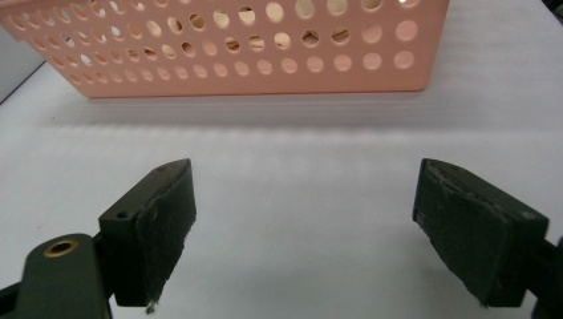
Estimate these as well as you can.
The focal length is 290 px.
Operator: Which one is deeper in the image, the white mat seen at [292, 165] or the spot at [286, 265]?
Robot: white mat seen at [292, 165]
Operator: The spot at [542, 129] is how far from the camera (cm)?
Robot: 12.5
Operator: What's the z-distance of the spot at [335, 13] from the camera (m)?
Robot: 0.132
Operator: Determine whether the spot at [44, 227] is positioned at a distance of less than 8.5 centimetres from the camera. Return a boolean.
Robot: False
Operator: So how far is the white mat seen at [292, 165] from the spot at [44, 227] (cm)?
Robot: 14.5
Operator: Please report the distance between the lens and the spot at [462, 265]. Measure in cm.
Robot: 7.4
